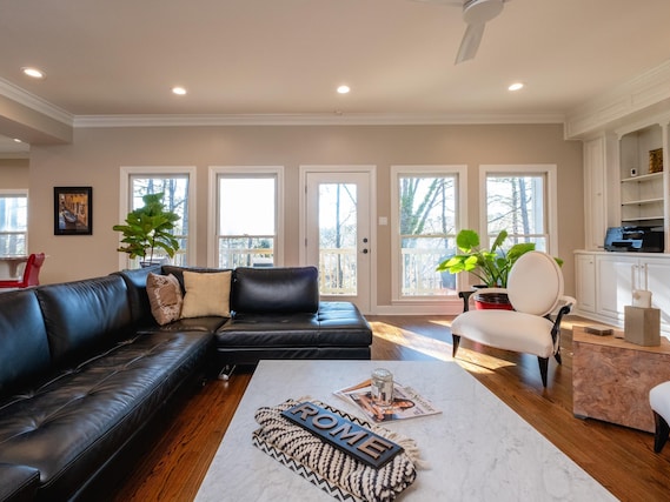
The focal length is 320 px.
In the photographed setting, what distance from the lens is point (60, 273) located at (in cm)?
445

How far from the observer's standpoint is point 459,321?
274 cm

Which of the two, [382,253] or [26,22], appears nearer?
[26,22]

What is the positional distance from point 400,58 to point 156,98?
2940 mm

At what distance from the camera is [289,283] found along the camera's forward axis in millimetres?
2978

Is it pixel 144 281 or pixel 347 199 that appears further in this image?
pixel 347 199

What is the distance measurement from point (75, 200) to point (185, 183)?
152 cm

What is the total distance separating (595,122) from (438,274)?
107 inches

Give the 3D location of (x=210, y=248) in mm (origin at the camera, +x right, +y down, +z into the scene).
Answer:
(-1792, -33, 4533)

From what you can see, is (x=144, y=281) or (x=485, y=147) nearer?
(x=144, y=281)

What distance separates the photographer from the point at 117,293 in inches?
88.9

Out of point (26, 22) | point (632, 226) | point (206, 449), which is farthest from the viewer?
point (632, 226)

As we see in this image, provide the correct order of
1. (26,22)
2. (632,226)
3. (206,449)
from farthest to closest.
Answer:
(632,226), (26,22), (206,449)

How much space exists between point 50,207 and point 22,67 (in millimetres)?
1947

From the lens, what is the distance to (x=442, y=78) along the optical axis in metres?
3.50

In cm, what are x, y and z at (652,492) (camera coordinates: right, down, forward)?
(133, 101, 136)

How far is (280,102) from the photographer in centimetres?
406

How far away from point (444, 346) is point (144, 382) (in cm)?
266

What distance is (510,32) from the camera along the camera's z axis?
9.07 ft

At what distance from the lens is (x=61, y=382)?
56.9 inches

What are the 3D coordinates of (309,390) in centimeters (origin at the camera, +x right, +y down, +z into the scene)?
(-11, 61, 139)

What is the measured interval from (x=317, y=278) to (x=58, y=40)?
3.14m

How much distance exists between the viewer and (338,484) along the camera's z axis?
818 mm
